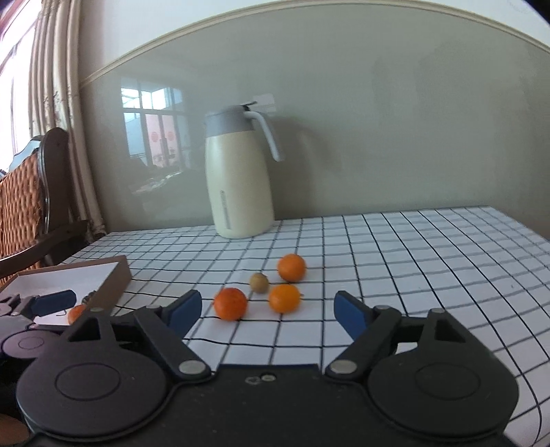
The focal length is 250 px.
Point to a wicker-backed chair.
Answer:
[24, 206]

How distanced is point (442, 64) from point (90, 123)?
3.508 ft

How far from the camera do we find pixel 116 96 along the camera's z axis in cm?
61.4

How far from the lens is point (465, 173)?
1.665 ft

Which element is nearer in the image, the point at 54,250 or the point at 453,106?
the point at 453,106

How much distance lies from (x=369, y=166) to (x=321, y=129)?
0.14 m

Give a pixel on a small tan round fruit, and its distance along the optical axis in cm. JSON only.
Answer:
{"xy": [259, 283], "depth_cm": 32.4}

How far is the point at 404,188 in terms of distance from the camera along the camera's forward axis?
1.836 feet

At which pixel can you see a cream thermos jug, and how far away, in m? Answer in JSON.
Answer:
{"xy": [239, 182], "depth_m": 0.494}

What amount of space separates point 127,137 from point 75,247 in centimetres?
39.6

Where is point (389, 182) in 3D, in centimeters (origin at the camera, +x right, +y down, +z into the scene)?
(29.0, -12.4, 56.3)

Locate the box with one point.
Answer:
(76,312)

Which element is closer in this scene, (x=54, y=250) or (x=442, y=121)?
(x=442, y=121)

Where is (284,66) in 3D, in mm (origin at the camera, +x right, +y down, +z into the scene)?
(35, -397, 518)

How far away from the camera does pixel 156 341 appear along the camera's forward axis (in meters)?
0.07

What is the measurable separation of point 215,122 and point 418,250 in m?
0.44

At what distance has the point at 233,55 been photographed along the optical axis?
527 mm

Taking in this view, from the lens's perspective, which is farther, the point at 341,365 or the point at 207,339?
the point at 207,339

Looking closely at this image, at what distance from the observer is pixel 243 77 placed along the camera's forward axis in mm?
544

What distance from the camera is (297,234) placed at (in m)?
0.52

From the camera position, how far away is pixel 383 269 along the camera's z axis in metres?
0.34
